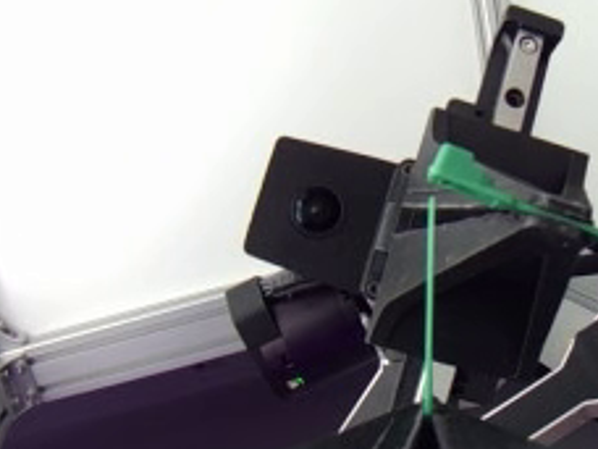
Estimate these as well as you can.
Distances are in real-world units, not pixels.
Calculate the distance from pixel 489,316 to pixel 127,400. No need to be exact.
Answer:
roughly 267 centimeters
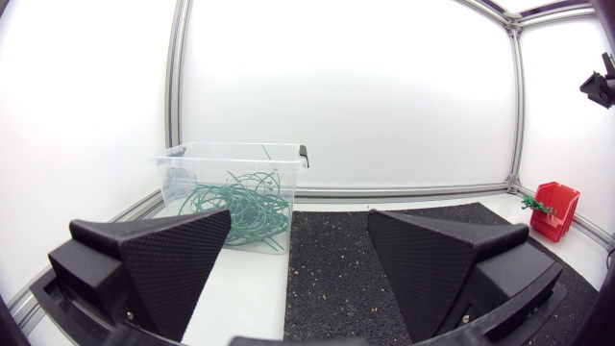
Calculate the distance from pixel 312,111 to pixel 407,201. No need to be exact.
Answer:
roughly 40 centimeters
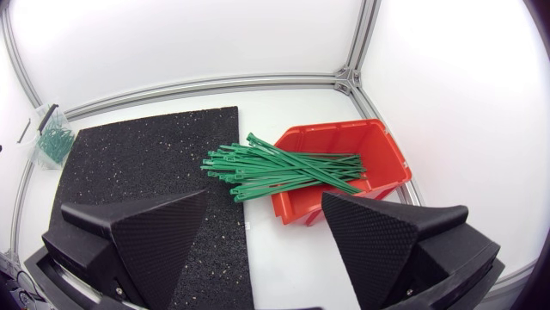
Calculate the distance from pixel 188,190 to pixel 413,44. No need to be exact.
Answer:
roughly 58 centimeters
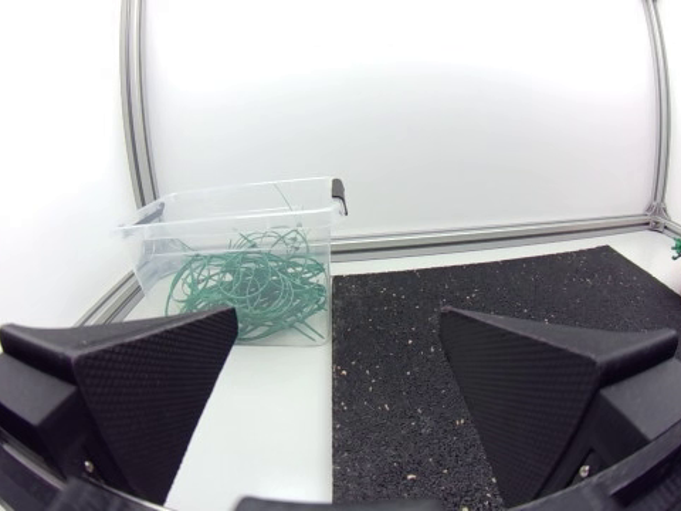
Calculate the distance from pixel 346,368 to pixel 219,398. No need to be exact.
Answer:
roughly 14 centimeters
